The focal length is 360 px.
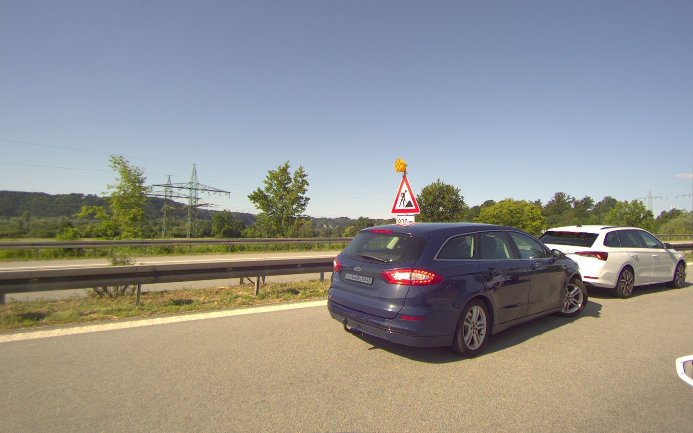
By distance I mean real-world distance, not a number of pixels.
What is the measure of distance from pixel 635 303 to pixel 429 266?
541cm

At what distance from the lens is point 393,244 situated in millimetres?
5401

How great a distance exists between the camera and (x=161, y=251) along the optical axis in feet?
57.5

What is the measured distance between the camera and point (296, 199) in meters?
28.9

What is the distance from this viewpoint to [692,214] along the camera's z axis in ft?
257

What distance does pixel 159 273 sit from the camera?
5754 millimetres

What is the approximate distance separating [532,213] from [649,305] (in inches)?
1576

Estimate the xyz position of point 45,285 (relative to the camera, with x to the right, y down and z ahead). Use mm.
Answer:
(-4304, 901, 5039)

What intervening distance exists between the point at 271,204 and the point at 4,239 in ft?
53.5

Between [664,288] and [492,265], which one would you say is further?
[664,288]

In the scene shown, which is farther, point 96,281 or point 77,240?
point 77,240

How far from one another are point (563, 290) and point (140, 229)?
23341 mm

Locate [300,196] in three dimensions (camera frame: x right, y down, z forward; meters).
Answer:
(-3.81, -1.73, 28.02)

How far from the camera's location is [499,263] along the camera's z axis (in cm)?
442

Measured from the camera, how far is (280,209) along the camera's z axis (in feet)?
88.2

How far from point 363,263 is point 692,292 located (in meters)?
8.41

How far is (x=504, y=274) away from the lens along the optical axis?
4.43 meters

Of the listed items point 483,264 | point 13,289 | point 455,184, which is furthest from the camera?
point 455,184

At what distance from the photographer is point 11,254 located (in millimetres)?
17042

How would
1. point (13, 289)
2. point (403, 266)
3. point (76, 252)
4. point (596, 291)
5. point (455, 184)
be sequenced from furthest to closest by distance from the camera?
point (455, 184), point (76, 252), point (596, 291), point (13, 289), point (403, 266)

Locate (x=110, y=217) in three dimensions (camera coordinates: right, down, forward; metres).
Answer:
(-13.31, -0.08, 19.81)

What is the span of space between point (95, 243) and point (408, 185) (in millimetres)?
14910
